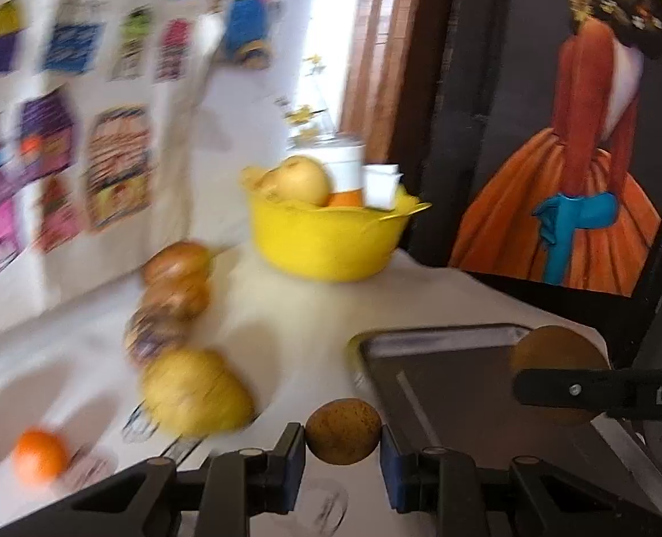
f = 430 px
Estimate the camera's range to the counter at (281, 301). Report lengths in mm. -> 416 millimetres or so.
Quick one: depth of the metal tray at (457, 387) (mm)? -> That's 320 millimetres.
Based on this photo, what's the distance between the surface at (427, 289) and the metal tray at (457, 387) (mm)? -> 191 millimetres
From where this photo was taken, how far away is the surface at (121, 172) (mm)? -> That's 328 millimetres.
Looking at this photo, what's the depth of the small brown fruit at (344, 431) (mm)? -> 145 millimetres or so.
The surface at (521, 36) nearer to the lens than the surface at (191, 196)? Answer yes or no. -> no
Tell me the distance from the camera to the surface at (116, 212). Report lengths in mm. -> Depth: 333 millimetres.
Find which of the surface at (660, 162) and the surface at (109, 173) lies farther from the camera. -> It would be the surface at (660, 162).
